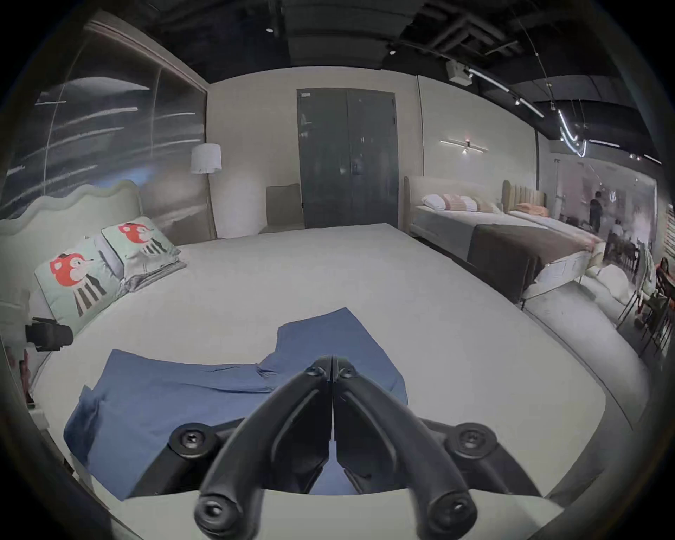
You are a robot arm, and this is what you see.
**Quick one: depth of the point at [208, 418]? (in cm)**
It's 20.0 cm away.

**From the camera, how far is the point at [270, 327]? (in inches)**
Around 16.1 in.

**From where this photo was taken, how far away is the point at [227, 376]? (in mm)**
278 mm.

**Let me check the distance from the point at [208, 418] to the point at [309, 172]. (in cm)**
It comes to 285.2 cm.

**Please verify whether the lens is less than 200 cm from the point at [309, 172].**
no

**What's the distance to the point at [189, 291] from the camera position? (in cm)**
Close to 56.6 cm.

